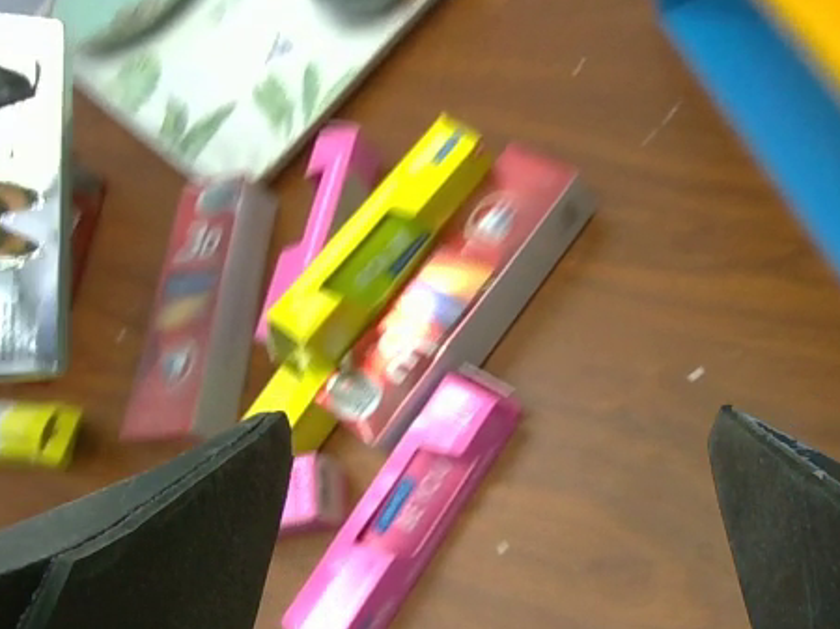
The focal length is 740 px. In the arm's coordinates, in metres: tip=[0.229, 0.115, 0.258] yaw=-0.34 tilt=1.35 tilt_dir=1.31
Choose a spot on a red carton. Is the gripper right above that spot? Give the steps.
Red carton: pixel (189, 379)
Spot straight below the gripper: (675, 582)
Offset right in the image ≈ -0.284 m
Offset up in the image ≈ 0.129 m
Image right, in the arm's axes = (cos(yaw), sin(yaw)) = (cos(-0.34), sin(-0.34)) = (0.943, -0.333)
Image up, in the arm's axes = (-sin(yaw), cos(yaw)) = (0.333, 0.943)
Move = offset right * image right + offset up * image up = -0.284 * (0.943, -0.333) + 0.129 * (0.333, 0.943) = (-0.225, 0.216) m
New position = tip + move = (0.229, 0.115) + (-0.225, 0.216) = (0.004, 0.331) m
Distance to move = sqrt((-0.225)^2 + 0.216^2) = 0.312 m
Lined up (within 0.02 m)? 0.312 >= 0.02, so no
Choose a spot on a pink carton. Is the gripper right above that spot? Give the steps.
Pink carton: pixel (389, 538)
Spot straight below the gripper: (675, 582)
Offset right in the image ≈ -0.142 m
Offset up in the image ≈ 0.025 m
Image right, in the arm's axes = (cos(yaw), sin(yaw)) = (cos(-0.34), sin(-0.34)) = (0.943, -0.333)
Image up, in the arm's axes = (-sin(yaw), cos(yaw)) = (0.333, 0.943)
Move = offset right * image right + offset up * image up = -0.142 * (0.943, -0.333) + 0.025 * (0.333, 0.943) = (-0.126, 0.071) m
New position = tip + move = (0.229, 0.115) + (-0.126, 0.071) = (0.103, 0.186) m
Distance to move = sqrt((-0.126)^2 + 0.071^2) = 0.145 m
Lined up (within 0.02 m)? 0.145 >= 0.02, so no
